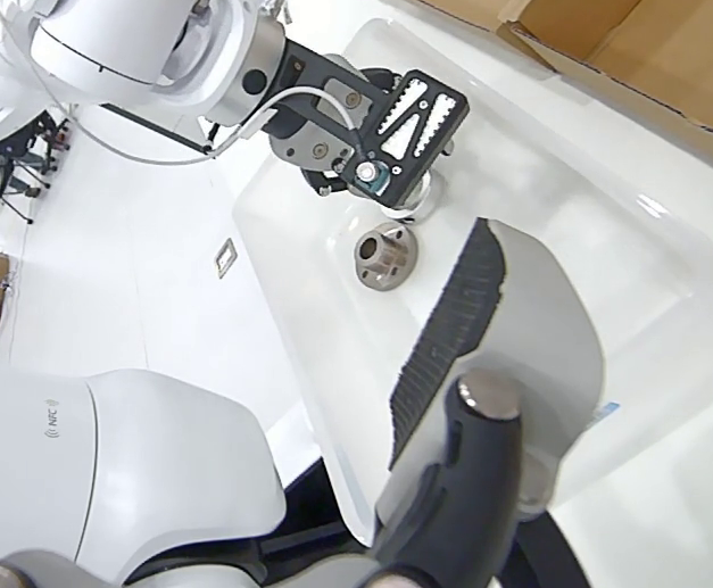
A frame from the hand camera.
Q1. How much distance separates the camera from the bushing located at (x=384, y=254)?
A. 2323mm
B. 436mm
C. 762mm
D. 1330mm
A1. B

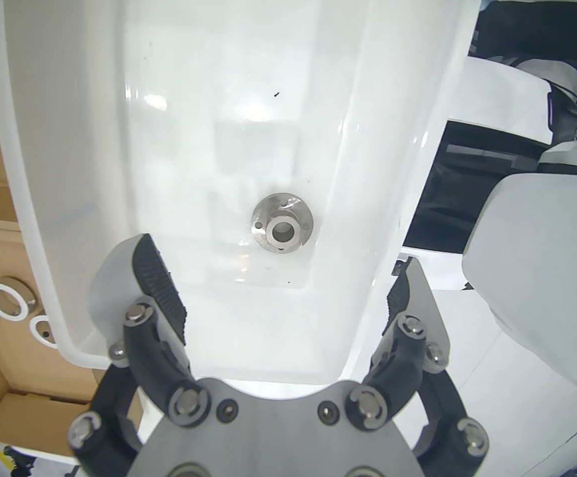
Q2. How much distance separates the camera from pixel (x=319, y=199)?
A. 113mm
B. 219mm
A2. B

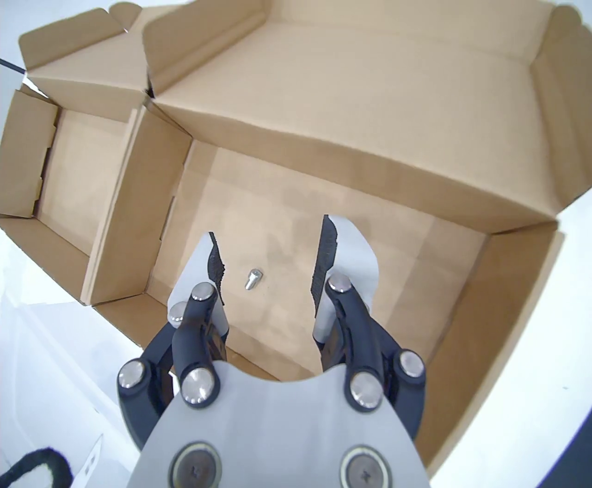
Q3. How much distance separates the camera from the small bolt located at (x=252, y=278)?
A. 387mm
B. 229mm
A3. B

